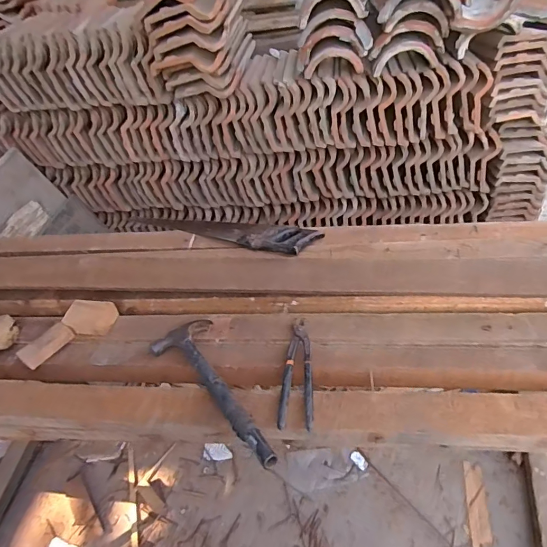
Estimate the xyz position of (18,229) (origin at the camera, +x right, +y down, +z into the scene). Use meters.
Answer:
(-0.896, -0.156, 1.496)

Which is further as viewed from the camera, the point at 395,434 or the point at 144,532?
the point at 144,532

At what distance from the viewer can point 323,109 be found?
4.416 ft

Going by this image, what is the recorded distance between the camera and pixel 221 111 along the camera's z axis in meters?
1.401

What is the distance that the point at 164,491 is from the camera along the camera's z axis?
138.9 cm

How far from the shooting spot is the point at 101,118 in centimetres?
147.9

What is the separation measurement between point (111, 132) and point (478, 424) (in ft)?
4.760

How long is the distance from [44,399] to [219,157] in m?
1.053

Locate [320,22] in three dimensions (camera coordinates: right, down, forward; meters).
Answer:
(0.137, -0.739, 1.199)

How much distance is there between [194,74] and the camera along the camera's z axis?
1.284m

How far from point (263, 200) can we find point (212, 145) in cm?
29.6

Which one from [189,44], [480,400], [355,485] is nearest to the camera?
[480,400]

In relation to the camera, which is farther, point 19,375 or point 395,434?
point 19,375

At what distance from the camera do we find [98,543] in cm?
131.7

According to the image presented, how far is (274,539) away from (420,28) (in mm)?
1561

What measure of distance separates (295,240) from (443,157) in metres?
0.902

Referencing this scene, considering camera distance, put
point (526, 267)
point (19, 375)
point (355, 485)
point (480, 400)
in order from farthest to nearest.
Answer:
point (355, 485)
point (19, 375)
point (526, 267)
point (480, 400)

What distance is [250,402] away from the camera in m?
0.634

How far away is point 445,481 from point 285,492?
0.491 meters

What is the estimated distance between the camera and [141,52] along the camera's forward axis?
126.0cm

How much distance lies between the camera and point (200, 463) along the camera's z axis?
4.682 ft

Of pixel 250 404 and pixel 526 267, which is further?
pixel 526 267

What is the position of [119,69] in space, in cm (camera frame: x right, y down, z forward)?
(-48.2, -64.1, 130.3)
